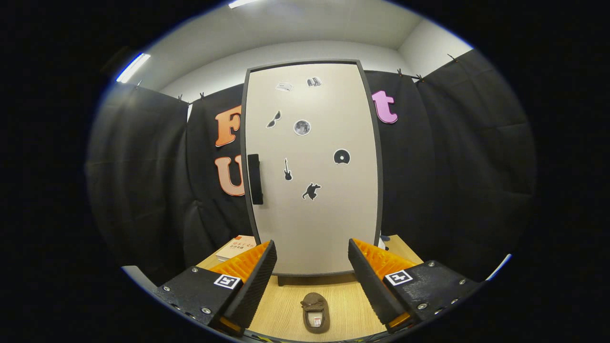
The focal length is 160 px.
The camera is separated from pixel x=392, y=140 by 891 mm.
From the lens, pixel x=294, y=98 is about 385 mm away.
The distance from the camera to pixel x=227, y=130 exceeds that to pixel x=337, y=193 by 624 mm.
